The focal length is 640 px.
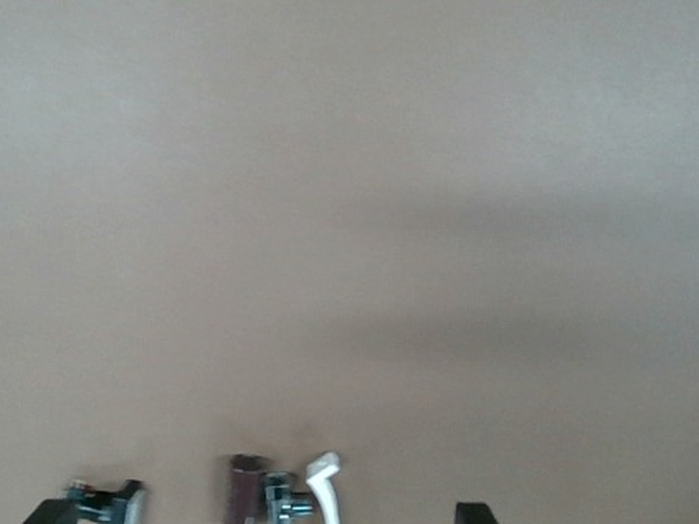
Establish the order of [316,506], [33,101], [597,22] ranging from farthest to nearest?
[316,506]
[597,22]
[33,101]

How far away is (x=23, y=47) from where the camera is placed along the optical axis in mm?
461

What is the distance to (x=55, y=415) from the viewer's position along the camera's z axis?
509mm

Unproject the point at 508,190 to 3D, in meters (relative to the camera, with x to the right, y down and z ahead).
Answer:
(0.126, -0.056, 0.526)

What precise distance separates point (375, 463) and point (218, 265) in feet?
0.720

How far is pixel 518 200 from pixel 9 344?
0.427 m

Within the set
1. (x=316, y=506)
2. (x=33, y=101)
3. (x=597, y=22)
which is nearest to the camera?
(x=33, y=101)

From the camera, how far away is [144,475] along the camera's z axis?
1.731 feet

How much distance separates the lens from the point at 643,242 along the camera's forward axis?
0.548 m

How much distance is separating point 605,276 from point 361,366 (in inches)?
8.57

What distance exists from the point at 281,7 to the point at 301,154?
10.8cm

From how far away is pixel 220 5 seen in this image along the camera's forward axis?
18.68 inches

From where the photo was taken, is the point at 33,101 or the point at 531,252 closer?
the point at 33,101

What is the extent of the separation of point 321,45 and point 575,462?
0.417 meters

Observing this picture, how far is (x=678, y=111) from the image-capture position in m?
0.533

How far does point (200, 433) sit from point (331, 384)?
0.118m

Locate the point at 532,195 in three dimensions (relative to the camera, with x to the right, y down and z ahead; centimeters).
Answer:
(14.7, -5.3, 52.9)

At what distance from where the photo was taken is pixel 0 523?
518 millimetres

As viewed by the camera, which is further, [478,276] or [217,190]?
[478,276]

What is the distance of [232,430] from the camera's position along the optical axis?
53.0 cm

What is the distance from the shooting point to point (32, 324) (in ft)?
1.623

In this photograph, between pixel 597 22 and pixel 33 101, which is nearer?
pixel 33 101

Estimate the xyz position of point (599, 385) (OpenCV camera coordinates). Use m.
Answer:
(0.216, 0.108, 0.566)
